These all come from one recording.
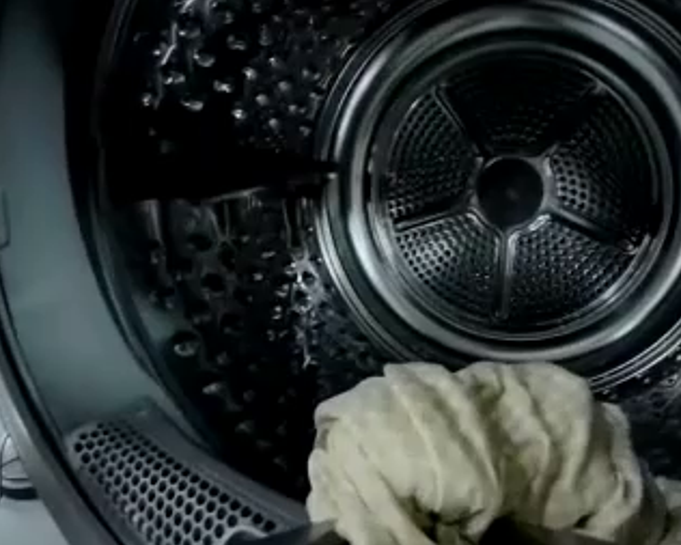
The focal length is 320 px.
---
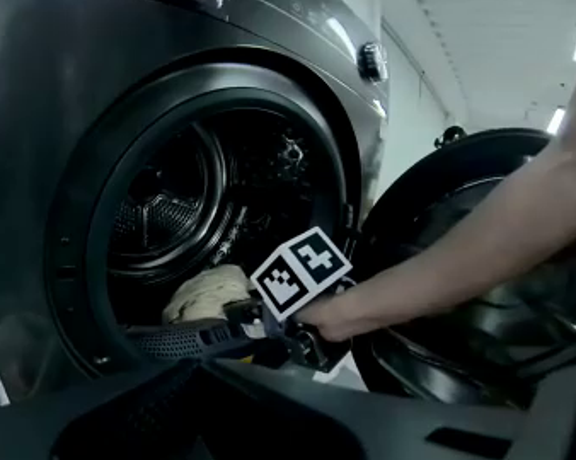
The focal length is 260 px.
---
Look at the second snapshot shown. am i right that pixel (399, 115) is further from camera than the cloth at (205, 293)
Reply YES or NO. YES.
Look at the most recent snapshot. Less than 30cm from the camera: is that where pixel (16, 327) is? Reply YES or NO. YES.
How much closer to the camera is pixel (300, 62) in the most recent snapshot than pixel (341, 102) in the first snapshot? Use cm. 21.5cm.
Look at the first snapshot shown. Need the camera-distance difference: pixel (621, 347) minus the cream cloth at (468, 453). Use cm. ~22.1cm.
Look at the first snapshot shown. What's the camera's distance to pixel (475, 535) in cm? ~6.4cm.
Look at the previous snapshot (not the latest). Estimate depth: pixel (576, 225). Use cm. ~35.9cm.
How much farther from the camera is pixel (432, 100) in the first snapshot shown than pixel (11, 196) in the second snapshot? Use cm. 34.4cm.
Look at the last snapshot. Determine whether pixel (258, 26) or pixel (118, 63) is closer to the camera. Pixel (118, 63).
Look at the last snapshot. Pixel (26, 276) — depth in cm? ~13.1cm.
